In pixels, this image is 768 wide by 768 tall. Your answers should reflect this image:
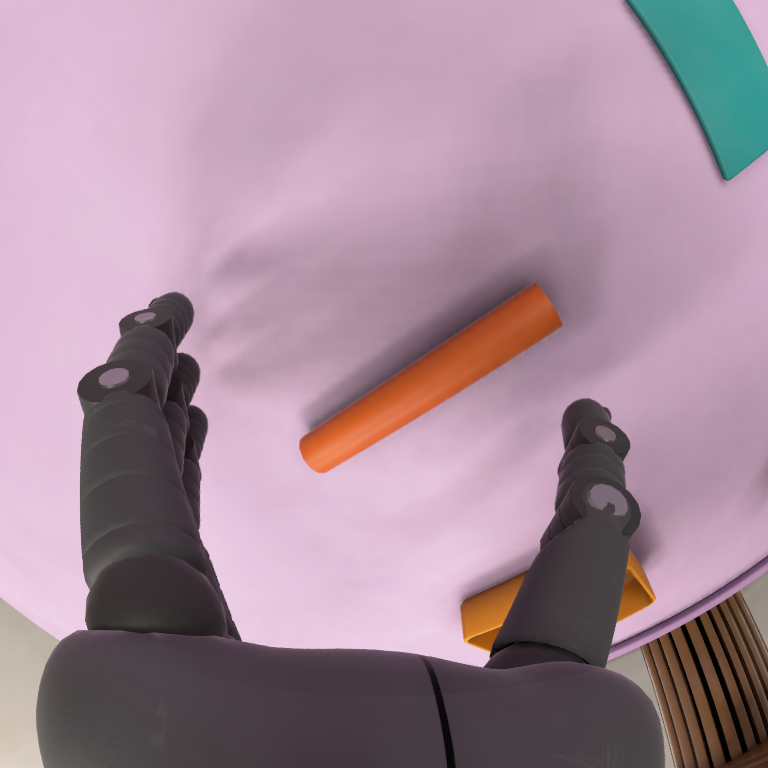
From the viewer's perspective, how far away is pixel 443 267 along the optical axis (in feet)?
0.474

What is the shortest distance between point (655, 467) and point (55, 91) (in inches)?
14.61

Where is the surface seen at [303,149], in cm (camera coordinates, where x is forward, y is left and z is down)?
(12.2, 2.9, -8.3)

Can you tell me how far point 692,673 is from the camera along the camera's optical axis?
1.390 feet

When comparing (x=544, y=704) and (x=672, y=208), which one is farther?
(x=672, y=208)

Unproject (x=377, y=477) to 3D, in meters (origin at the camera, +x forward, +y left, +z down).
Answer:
(0.200, 0.003, 0.048)

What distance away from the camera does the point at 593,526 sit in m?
0.077

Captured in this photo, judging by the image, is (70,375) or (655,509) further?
(655,509)

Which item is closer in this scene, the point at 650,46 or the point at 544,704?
the point at 544,704

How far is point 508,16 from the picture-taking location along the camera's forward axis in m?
0.093

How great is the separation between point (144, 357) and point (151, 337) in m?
0.011

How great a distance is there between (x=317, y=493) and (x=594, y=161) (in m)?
0.204

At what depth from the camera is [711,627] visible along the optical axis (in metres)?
0.467

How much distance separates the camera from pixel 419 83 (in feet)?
0.358

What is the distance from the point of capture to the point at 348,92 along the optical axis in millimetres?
111

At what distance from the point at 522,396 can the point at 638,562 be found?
198 mm

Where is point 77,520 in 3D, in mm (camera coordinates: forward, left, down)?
(244, 250, 112)

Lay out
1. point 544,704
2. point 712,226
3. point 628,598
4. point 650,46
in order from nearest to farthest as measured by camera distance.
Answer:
point 544,704
point 650,46
point 712,226
point 628,598

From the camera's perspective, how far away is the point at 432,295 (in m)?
0.150

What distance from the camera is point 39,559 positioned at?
11.80 inches

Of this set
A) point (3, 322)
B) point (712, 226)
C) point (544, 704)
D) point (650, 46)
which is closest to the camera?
point (544, 704)

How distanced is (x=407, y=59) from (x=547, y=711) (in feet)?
0.538
